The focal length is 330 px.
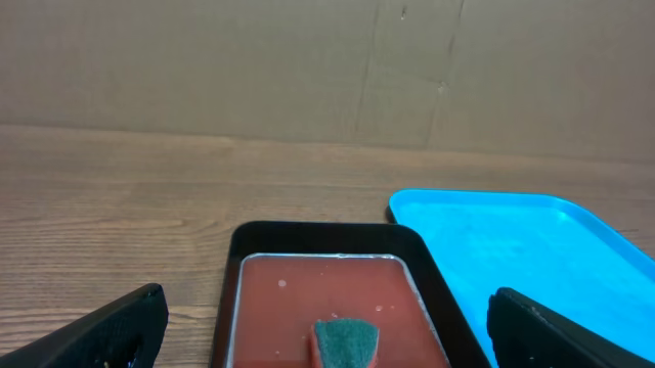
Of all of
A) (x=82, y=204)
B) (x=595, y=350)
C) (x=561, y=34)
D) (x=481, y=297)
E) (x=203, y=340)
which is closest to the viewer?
(x=595, y=350)

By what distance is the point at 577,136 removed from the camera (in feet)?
2.281

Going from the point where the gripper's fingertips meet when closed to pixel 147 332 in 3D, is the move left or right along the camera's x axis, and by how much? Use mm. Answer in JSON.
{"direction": "left", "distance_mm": 46}

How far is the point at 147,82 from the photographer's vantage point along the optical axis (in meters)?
0.532

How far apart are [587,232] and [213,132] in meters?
0.600

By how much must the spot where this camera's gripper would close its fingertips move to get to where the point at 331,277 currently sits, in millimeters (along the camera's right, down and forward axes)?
(3, 57, 231)

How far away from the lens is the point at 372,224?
0.344m

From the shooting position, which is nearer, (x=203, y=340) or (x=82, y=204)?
(x=203, y=340)

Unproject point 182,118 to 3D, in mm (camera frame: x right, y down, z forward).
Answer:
(-251, -115, 568)

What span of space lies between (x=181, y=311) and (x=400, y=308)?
0.629ft

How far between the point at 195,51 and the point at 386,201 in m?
0.376

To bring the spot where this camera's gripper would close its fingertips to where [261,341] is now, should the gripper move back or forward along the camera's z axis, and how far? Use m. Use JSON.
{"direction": "forward", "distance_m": 0.164}

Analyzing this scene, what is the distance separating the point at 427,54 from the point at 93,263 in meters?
0.558

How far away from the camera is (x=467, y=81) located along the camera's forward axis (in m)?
0.605

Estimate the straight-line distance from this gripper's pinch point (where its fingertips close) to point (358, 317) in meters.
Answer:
0.213

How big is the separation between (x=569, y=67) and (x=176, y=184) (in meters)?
0.715

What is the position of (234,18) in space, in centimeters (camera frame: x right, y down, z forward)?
(-14.4, -25.5, 50.7)

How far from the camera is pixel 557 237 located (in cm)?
43.8

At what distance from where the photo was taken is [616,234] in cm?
43.1

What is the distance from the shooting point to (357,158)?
57.9cm

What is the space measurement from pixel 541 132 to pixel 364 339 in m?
0.638

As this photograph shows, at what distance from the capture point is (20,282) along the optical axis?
0.283 metres

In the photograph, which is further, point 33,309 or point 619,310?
point 619,310

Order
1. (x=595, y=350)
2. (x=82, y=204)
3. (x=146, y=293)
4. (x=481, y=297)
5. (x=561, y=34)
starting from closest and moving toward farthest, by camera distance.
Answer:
(x=595, y=350)
(x=146, y=293)
(x=481, y=297)
(x=82, y=204)
(x=561, y=34)

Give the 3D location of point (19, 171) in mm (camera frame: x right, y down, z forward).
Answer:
(-400, -18, 425)

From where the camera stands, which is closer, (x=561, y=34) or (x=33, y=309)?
(x=33, y=309)

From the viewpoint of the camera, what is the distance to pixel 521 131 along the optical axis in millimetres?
671
